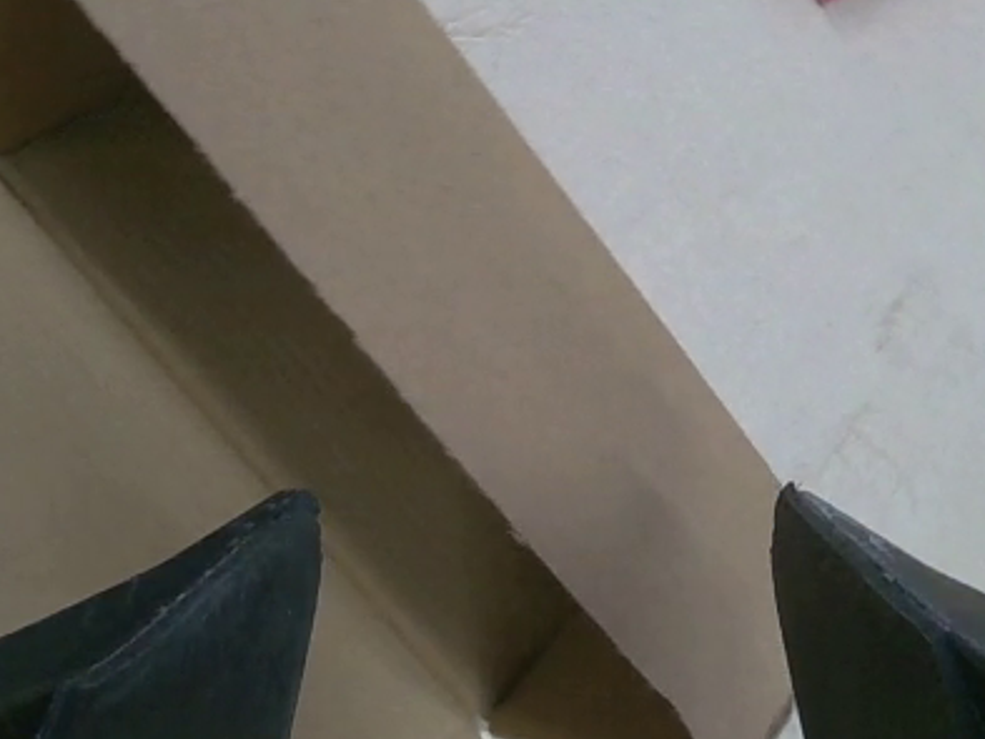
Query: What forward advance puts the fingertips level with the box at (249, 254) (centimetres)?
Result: 9.4 centimetres
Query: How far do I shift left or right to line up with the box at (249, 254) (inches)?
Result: 2.8 inches to the left
